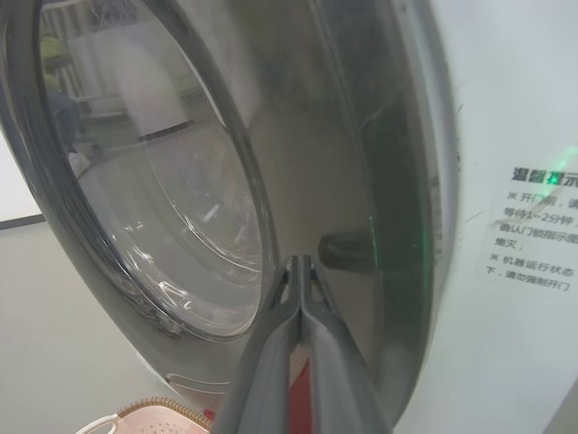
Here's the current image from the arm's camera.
What's the camera's distance to the surface at (10,260)? A rough figure will do.
109cm
depth of the surface at (46,250)
A rough figure will do.
114cm
Estimate the camera's range to the surface at (24,310). A rough figure will do.
81cm
